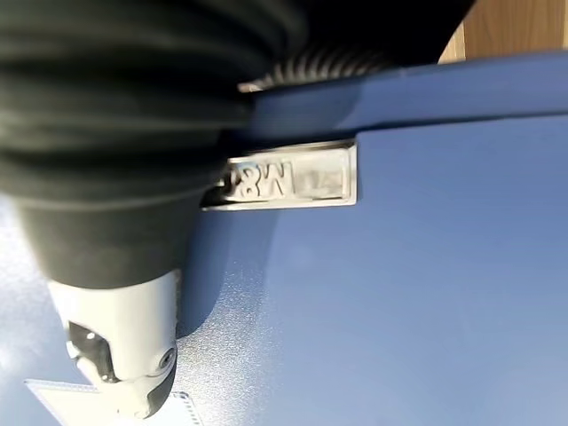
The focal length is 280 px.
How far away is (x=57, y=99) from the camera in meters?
0.058

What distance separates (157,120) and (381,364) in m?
0.155

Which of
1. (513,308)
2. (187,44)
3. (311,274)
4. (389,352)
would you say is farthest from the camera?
(389,352)

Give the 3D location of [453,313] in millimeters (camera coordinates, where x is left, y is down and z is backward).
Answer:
(-86, 41, -130)

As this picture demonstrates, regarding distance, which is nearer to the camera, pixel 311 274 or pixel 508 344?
pixel 311 274

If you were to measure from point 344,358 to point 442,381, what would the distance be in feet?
0.178

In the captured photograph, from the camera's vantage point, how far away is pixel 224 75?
71 millimetres

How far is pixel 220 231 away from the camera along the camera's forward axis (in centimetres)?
11.4

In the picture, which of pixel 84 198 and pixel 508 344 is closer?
pixel 84 198

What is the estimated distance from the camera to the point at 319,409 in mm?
136

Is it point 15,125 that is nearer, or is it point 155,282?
point 15,125

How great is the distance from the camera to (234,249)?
113 millimetres

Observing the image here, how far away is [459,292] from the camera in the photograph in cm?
12.3

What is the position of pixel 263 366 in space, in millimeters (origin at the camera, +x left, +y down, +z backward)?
(3, 64, -128)

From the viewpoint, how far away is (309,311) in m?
0.110

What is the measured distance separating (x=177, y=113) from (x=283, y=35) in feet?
0.116

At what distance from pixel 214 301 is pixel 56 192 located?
0.071 metres

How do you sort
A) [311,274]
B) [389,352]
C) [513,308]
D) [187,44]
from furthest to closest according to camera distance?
[389,352] > [513,308] > [311,274] > [187,44]

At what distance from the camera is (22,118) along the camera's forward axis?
6.1 centimetres

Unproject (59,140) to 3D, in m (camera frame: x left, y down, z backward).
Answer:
(0.048, -0.020, -0.064)

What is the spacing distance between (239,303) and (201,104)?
3.08 inches

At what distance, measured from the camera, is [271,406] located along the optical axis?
0.155 meters
